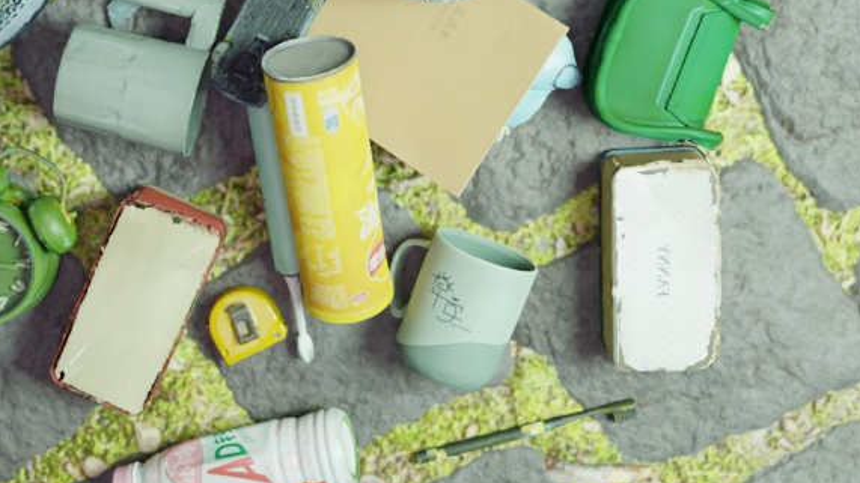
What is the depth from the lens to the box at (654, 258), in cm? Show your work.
Opposite edges: (661, 147), (661, 372)
Real size across the view ~ 17.5 cm
Size in the image = 372 - 147 = 225 px
Focal length ~ 1380 px
Depth = focal length * real size / size in the image = 1380 * 17.5 / 225 = 107.3 cm
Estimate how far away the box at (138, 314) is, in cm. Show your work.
Opposite edges: (182, 200), (94, 400)
Real size across the view ~ 17.2 cm
Size in the image = sqrt((182 - 94)**2 + (400 - 200)**2) = 219 px
Depth = focal length * real size / size in the image = 1380 * 17.2 / 219 = 108.4 cm
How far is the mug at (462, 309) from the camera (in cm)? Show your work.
Opposite edges: (460, 229), (460, 390)
Real size across the view ~ 12.6 cm
Size in the image = 390 - 229 = 161 px
Depth = focal length * real size / size in the image = 1380 * 12.6 / 161 = 108.0 cm
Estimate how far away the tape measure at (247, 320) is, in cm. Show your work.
Opposite edges: (211, 339), (277, 306)
Real size across the view ~ 5.9 cm
Size in the image = sqrt((277 - 211)**2 + (339 - 306)**2) = 74 px
Depth = focal length * real size / size in the image = 1380 * 5.9 / 74 = 110.0 cm
